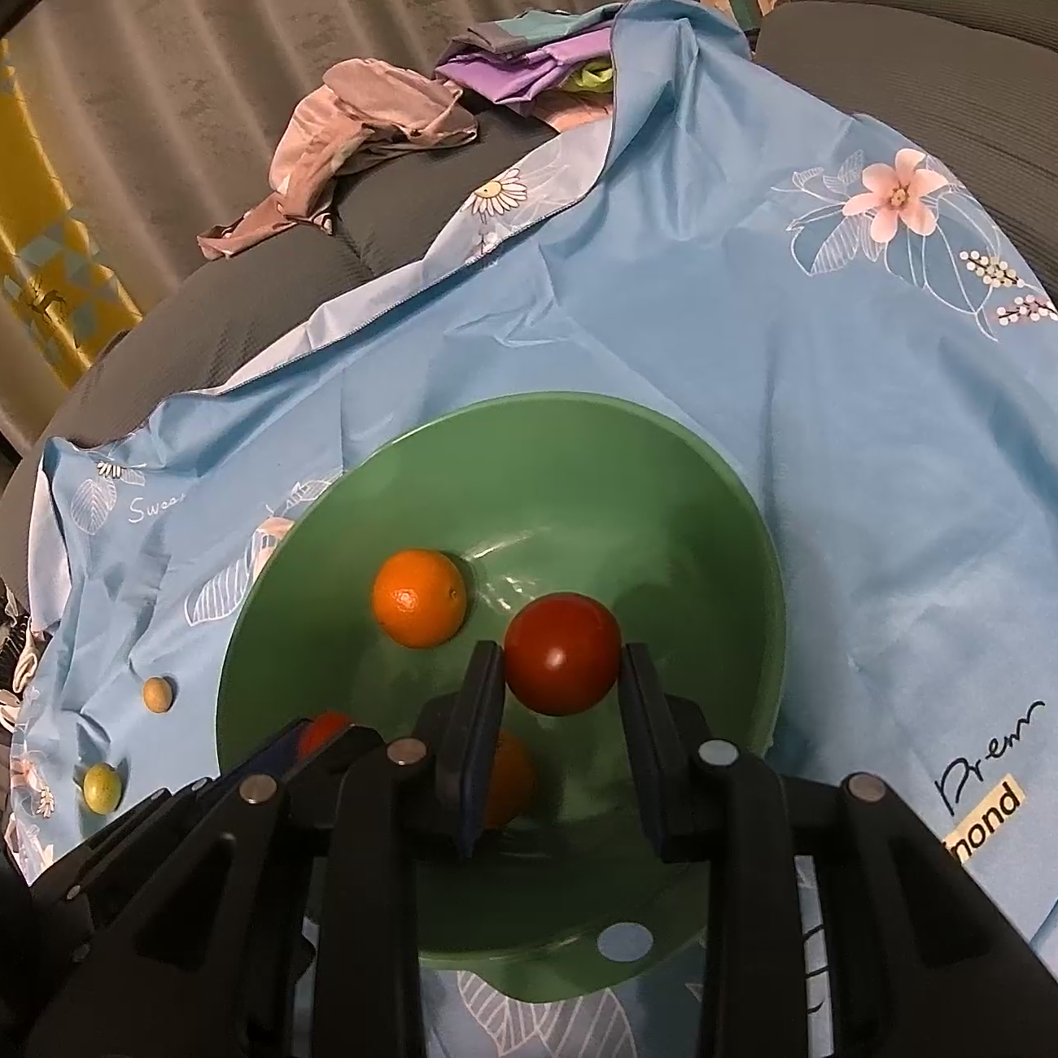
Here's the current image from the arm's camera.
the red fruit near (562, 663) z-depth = 4.2 in
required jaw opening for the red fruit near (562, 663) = 1.1 in
